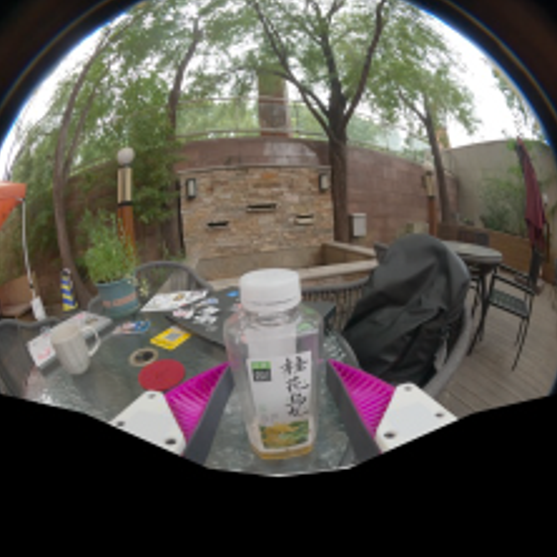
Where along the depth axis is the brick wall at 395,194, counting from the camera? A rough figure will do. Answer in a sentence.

I'd estimate 14 ft.

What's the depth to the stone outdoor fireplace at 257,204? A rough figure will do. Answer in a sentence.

I'd say 11 ft.

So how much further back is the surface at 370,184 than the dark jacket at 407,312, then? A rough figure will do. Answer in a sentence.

The surface at 370,184 is farther by 12 ft.

